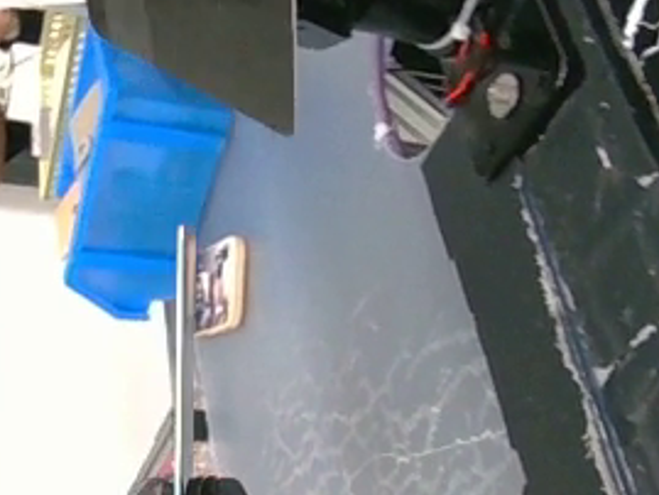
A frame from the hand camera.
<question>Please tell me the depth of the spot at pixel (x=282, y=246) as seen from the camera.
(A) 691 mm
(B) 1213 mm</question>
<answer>A</answer>
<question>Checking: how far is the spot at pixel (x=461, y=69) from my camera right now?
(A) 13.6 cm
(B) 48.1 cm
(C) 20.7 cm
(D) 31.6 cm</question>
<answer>B</answer>
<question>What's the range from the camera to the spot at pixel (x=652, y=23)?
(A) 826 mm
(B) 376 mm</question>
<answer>B</answer>
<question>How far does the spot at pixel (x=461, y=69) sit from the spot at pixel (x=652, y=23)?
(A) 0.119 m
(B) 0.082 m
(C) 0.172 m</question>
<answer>A</answer>
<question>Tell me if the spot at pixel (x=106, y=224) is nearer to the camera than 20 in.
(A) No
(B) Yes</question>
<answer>A</answer>
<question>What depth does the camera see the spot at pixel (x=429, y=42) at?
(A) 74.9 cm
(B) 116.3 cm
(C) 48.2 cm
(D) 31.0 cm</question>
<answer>C</answer>
